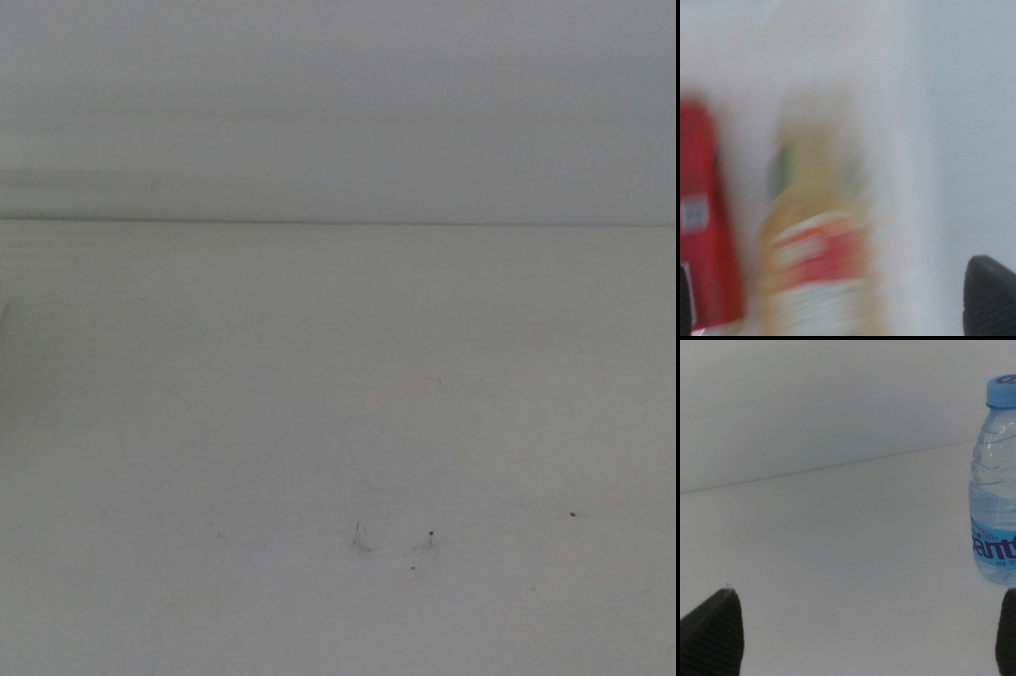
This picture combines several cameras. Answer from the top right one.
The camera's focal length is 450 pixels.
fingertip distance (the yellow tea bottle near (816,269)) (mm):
128
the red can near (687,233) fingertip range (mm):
177
